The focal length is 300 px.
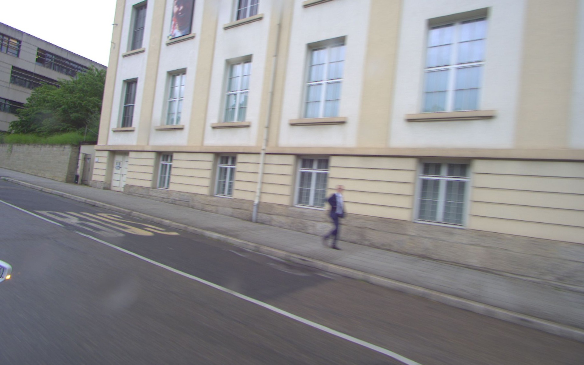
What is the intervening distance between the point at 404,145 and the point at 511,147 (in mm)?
2829

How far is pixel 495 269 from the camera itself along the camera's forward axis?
803 cm

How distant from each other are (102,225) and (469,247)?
10199mm

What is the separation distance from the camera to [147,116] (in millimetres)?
17296

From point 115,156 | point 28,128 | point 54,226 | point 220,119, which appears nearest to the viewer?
point 54,226

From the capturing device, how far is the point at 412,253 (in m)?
9.12

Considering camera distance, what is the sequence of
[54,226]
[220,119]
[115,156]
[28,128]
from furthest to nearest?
1. [28,128]
2. [115,156]
3. [220,119]
4. [54,226]

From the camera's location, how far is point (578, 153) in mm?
7372

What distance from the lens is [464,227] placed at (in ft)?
29.2

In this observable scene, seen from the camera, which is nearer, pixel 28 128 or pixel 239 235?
pixel 239 235

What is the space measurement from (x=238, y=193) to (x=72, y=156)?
604 inches

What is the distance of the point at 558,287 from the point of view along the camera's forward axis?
736 cm

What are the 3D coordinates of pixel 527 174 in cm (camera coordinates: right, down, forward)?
(621, -41, 795)

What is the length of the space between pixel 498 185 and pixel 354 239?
4371mm

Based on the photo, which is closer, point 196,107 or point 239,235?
point 239,235

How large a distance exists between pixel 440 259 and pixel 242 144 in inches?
353

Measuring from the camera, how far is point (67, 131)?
2677 centimetres

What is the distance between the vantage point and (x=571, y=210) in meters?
7.45

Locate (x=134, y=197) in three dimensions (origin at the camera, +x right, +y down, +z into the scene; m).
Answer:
(-8.78, 0.37, 16.64)

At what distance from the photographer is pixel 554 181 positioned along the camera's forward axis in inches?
301

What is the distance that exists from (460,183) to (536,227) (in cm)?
217

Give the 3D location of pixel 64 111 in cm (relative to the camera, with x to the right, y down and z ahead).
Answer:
(-1998, -664, 2614)

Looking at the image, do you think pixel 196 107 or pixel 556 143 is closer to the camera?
pixel 556 143
